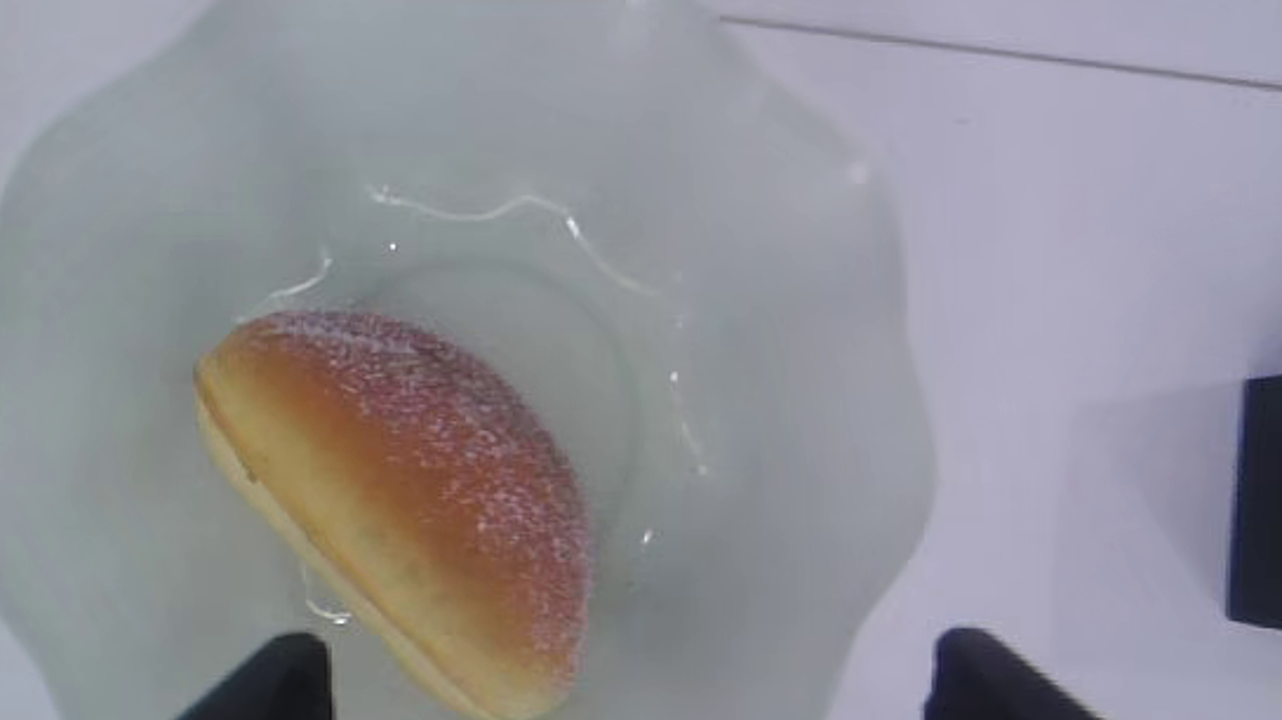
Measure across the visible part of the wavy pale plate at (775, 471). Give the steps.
Actual size ≈ 23.7 cm
Endpoints: (6, 193), (869, 612)
Size in the image = sqrt((869 - 6)^2 + (612 - 193)^2) = 959 px
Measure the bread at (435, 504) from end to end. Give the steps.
Actual size ≈ 10.2 cm
Endpoints: (265, 321), (576, 655)
Size in the image = sqrt((576 - 265)^2 + (655 - 321)^2) = 456 px
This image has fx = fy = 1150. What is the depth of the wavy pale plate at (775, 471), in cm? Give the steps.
Distance from the camera = focal length * actual size / size in the image = 1150 * 23.7 / 959 = 28.4 cm
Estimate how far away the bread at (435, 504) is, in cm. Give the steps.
Distance from the camera = focal length * actual size / size in the image = 1150 * 10.2 / 456 = 25.7 cm
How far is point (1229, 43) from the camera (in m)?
0.343
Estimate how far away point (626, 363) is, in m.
0.314
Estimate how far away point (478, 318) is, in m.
0.309
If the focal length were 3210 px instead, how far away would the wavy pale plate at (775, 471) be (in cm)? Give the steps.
Distance from the camera = focal length * actual size / size in the image = 3210 * 23.7 / 959 = 79.3 cm
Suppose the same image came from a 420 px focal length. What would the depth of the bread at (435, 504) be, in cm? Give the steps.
Distance from the camera = focal length * actual size / size in the image = 420 * 10.2 / 456 = 9.4 cm
